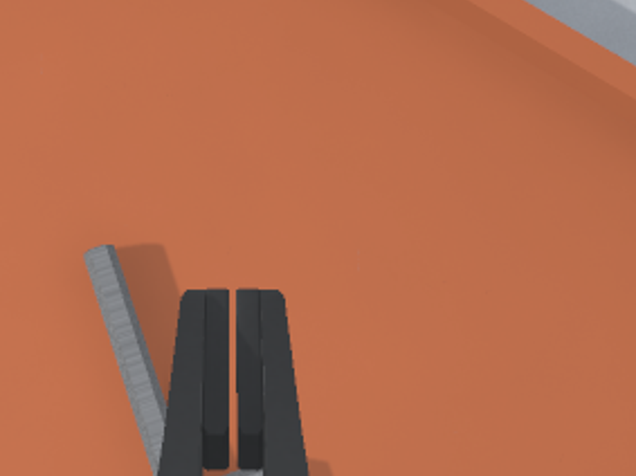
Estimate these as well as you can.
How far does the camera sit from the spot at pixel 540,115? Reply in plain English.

Maybe 23.6 cm.

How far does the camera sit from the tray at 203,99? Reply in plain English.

Maybe 22.5 cm.

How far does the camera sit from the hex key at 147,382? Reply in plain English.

Maybe 20.6 cm.

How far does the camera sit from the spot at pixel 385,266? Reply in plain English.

Maybe 22.4 cm.

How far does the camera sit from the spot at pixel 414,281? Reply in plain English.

Maybe 22.4 cm.

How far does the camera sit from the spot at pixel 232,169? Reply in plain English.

Maybe 22.3 cm.

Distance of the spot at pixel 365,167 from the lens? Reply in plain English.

Roughly 22.7 cm from the viewpoint.

